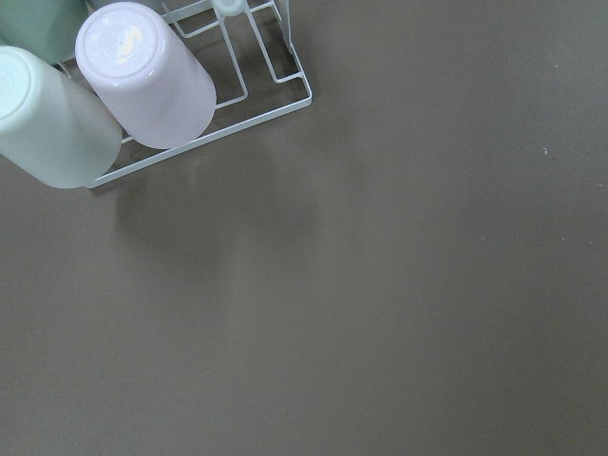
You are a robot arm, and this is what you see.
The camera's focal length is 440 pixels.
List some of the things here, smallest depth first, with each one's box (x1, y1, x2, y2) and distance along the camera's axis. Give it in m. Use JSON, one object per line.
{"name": "pale pink cup", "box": [75, 2, 217, 148], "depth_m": 0.259}
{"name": "pale green cup", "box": [0, 46, 122, 188], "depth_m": 0.274}
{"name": "white wire cup rack", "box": [86, 0, 313, 188], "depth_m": 0.426}

